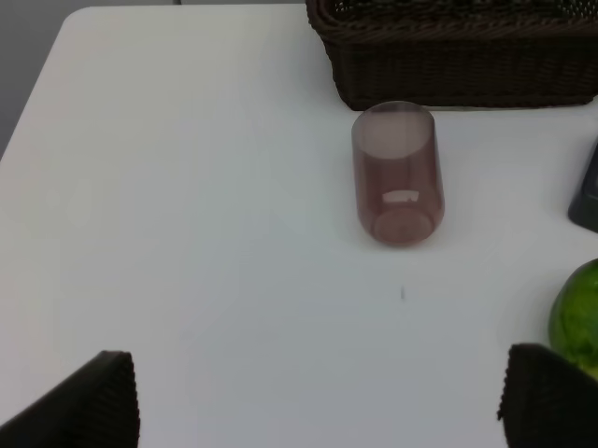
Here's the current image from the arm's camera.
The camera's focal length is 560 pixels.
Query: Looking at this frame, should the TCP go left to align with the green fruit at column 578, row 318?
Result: no
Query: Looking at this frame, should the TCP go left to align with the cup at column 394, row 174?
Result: no
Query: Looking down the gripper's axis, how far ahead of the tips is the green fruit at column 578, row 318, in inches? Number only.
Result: 7.2
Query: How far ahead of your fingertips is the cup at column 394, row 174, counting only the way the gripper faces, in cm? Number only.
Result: 27.7
